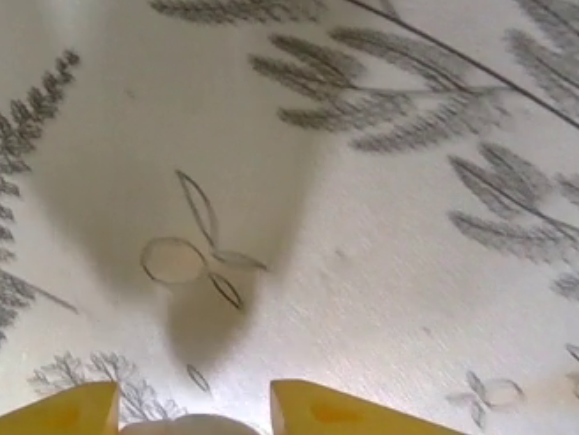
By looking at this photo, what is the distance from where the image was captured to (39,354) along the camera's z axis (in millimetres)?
98

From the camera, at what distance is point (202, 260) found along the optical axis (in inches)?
3.55

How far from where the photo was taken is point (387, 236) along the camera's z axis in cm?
9.0

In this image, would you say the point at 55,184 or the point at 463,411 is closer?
the point at 55,184

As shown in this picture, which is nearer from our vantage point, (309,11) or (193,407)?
(309,11)

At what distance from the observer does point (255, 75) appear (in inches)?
3.00

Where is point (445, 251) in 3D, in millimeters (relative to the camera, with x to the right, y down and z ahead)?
(19, 4, 92)

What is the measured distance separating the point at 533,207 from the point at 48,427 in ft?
0.207

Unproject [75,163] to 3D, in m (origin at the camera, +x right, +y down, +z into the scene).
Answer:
(-0.026, -0.006, 0.081)

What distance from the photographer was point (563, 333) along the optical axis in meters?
0.101

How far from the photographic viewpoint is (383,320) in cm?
9.8

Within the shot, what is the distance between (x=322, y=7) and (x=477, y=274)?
4.2 cm

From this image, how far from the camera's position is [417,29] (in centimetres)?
7.5

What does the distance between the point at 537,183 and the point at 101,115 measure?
0.052m

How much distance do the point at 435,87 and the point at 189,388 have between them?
0.183 ft

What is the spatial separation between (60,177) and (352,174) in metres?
0.035

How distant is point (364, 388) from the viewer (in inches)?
4.16

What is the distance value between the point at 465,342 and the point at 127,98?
58mm

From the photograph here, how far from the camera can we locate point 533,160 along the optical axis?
0.085 meters

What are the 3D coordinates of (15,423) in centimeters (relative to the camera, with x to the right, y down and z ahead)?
(-3.1, 2.3, 7.6)
